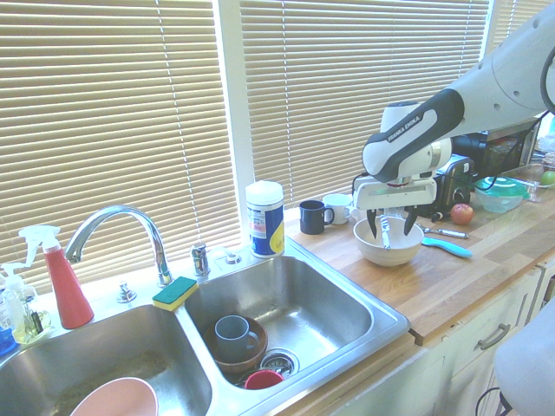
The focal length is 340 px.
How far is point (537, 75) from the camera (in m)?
0.41
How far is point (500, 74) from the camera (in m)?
0.44
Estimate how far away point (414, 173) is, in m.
0.68
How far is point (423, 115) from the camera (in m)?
0.54
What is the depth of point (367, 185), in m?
0.82
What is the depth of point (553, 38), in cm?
38.0
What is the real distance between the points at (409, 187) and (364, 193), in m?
0.11
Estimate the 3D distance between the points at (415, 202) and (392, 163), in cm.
26.1
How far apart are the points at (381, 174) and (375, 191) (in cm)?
17.6
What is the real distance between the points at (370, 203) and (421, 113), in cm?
33.2
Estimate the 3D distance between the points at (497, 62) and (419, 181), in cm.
38.2
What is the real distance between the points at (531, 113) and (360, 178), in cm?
39.6
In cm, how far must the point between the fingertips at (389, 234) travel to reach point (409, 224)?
5.8
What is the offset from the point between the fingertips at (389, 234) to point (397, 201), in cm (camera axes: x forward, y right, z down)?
-7.0, -0.4, -8.6
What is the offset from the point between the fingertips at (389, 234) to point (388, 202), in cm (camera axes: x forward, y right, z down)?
-7.0, -2.7, -8.4
